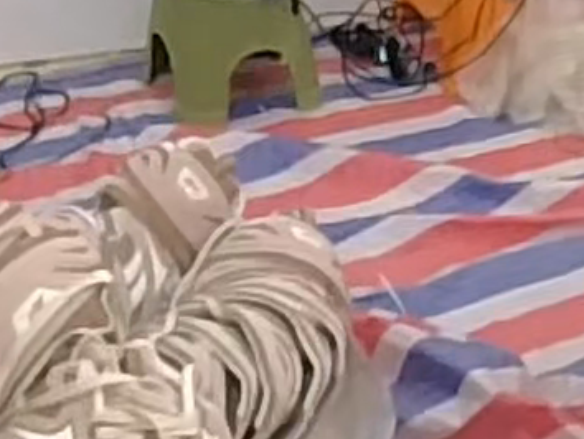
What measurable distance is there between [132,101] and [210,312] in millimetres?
988

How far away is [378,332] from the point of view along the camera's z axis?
1.28 meters

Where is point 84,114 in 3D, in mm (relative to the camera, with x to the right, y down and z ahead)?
(-331, -170, 1900)

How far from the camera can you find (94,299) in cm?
78.3

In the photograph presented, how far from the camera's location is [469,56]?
1890 millimetres

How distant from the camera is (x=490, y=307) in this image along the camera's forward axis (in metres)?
1.45

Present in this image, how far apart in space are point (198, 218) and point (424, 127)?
0.80m

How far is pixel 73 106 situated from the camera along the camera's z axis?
1929 millimetres

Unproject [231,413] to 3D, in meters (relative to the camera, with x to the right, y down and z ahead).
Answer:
(-0.046, 0.151, 0.926)

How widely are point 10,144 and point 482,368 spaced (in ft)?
3.04

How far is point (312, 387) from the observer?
1.00 metres

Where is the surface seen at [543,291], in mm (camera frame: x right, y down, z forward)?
(322, 92, 1462)

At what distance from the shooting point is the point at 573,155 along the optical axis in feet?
5.92

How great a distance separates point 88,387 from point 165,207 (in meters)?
0.41

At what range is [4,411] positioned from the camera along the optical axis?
755 mm

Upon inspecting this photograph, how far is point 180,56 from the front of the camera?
6.148 feet

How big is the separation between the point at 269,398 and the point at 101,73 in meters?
1.17

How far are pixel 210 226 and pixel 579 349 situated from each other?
1.722ft
